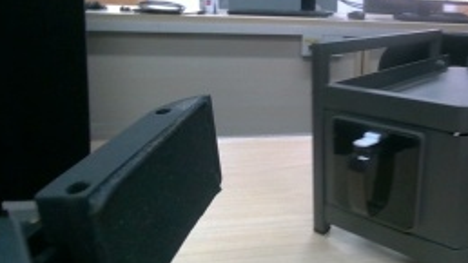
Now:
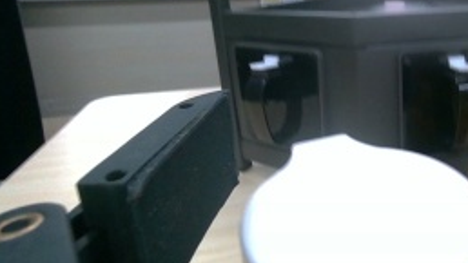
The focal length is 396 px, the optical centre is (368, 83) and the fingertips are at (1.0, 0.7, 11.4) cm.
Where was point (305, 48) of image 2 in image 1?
[408, 128]
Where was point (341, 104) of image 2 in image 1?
[439, 186]
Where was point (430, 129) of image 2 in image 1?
out of view
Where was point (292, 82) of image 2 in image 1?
[386, 155]
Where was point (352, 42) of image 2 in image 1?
[457, 130]
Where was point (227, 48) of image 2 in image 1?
[324, 118]
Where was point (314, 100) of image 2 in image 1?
[410, 178]
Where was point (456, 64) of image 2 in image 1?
out of view
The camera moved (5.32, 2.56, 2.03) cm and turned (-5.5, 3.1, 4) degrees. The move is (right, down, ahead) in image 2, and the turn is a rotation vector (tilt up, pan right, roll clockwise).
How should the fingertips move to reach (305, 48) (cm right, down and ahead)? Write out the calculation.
Same point in image 1: (408, 128)
Lens distortion: small
Corrected for the turn = (408, 128) rotated by (5.5, -3.1, -4) degrees = (388, 88)
Parallax in x = 388 - 305 = 83 px
Pixels from centre = 388 - 368 = 20 px
Depth = (focal length * move right - pixels from centre * move ahead) / parallax = (396 * 5.32 - 20 * 2.03) / 83 = (2106.72 - 40.6) / 83 = 2066.12 / 83 = 24.9 cm
Right of the camera = (x - centre x) * depth / focal length = (305 - 368) * 24.9 / 396 = -4.0 cm
Down from the camera = (y - centre y) * depth / focal length = (48 - 83) * 24.9 / 396 = -2.2 cm
Offset = (right, down, depth) - fingertips = (-4.0, -2.2, 24.9) - (1.0, 0.7, 11.4) = (-5.0, -2.9, 13.5) cm
Would closing now pinch that exact spot? no
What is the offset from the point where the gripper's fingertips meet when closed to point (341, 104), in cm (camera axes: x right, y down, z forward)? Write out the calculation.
Same point in image 1: (439, 186)
Lens distortion: small
Corrected for the turn = (439, 186) rotated by (5.5, -3.1, -4) degrees = (421, 141)
Parallax in x = 421 - 341 = 80 px
Pixels from centre = 421 - 368 = 53 px
Depth = (focal length * move right - pixels from centre * move ahead) / parallax = (396 * 5.32 - 53 * 2.03) / 80 = (2106.72 - 107.59) / 80 = 1999.13 / 80 = 25.0 cm
Right of the camera = (x - centre x) * depth / focal length = (341 - 368) * 25.0 / 396 = -1.7 cm
Down from the camera = (y - centre y) * depth / focal length = (104 - 83) * 25.0 / 396 = 1.3 cm
Offset = (right, down, depth) - fingertips = (-1.7, 1.3, 25.0) - (1.0, 0.7, 11.4) = (-2.7, 0.6, 13.6) cm
Would closing now pinch that exact spot? no
